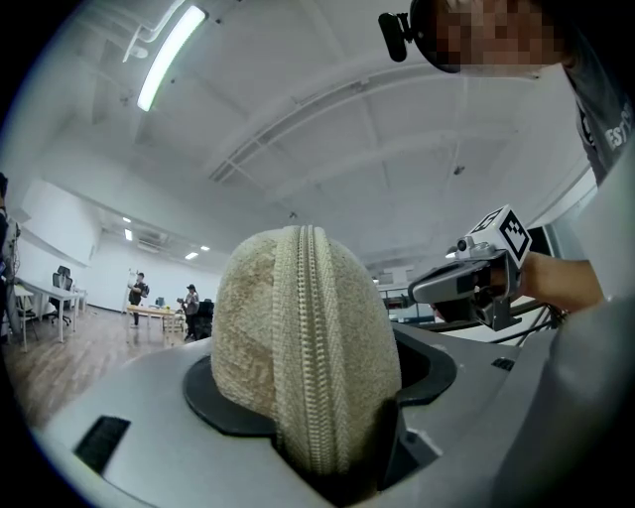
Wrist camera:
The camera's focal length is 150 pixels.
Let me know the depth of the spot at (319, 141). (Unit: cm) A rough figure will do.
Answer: about 214 centimetres
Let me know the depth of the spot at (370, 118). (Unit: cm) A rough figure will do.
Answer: about 173 centimetres
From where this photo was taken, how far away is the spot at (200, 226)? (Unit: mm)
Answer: about 2233 millimetres
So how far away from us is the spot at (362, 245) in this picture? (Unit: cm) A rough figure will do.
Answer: about 613 centimetres
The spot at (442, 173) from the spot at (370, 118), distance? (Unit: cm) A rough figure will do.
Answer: about 226 centimetres
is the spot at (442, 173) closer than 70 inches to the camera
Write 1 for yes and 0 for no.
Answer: 0
